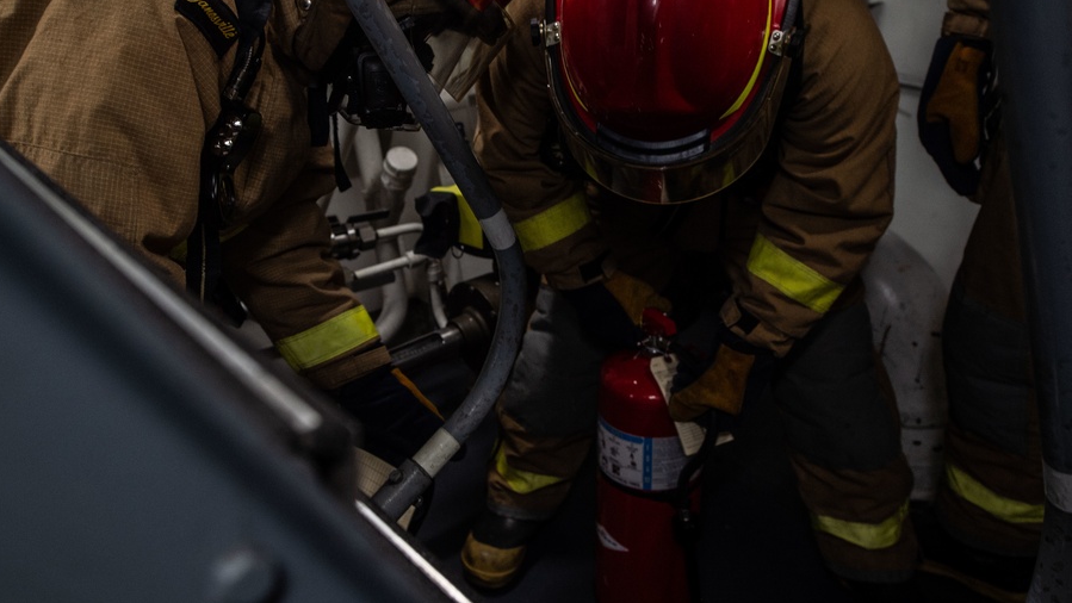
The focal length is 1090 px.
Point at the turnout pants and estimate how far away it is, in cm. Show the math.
Position in the image: (803, 397)
Edge pixels: (502, 401), (906, 465)
Size in pixels = sqrt((906 - 502)^2 + (465 - 401)^2) = 409 px
True size ≈ 52.6 cm
Distance = focal length * true size / size in pixels = 1090 * 52.6 / 409 = 140.2 cm
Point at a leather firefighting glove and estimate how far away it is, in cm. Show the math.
Position in the image: (958, 109)
Edge pixels: (955, 190), (960, 36)
Size in pixels = sqrt((960 - 955)^2 + (190 - 36)^2) = 154 px
True size ≈ 19.9 cm
Distance = focal length * true size / size in pixels = 1090 * 19.9 / 154 = 140.9 cm
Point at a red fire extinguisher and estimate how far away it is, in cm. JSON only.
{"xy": [640, 489], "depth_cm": 136.9}
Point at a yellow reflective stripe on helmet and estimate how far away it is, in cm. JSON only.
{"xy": [769, 12], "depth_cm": 112.0}
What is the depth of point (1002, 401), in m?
1.390
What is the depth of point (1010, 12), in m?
0.683
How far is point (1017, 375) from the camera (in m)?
1.372
